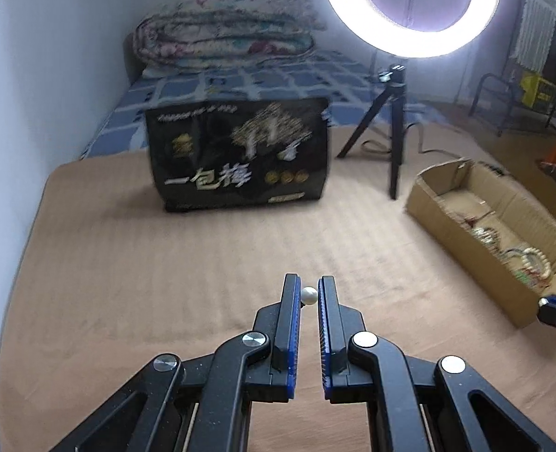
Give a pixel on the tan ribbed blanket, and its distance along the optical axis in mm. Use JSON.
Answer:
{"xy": [167, 253], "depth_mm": 337}

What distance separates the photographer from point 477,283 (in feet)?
0.987

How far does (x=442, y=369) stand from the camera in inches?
2.37

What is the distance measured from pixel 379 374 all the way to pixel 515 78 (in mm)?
2513

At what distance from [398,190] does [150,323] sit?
1.308 feet

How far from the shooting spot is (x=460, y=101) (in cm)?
181.3

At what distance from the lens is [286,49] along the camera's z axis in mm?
972

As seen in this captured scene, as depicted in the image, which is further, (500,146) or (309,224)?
(500,146)

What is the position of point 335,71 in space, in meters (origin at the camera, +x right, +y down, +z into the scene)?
(0.216, -0.611, 1.000)

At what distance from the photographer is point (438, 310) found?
0.280 meters

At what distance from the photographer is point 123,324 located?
26.4 centimetres

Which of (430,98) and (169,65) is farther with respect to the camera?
(430,98)

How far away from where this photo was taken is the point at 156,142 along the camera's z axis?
12.87 inches

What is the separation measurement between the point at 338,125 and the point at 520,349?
56.7 centimetres

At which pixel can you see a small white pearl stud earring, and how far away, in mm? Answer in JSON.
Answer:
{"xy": [309, 295], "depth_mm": 122}

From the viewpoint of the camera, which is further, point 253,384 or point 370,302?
point 370,302

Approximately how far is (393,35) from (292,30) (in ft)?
2.577

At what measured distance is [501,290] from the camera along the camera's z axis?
262 mm

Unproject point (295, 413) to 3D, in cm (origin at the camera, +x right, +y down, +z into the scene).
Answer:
(1.1, 16.5, 21.2)
